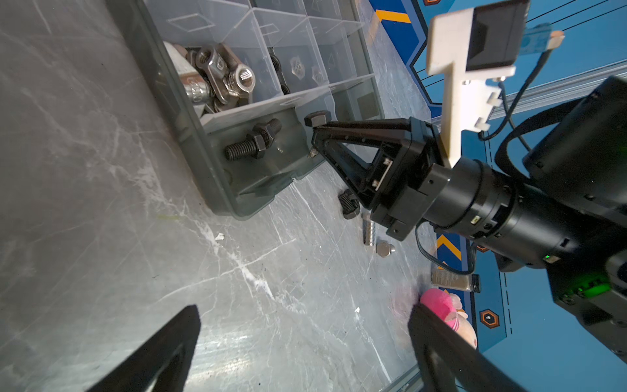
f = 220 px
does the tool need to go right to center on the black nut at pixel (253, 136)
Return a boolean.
False
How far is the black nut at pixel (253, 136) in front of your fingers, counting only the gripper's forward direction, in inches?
Approx. 5.5 in
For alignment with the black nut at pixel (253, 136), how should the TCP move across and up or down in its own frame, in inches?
1.8 in to the left / 1.6 in up
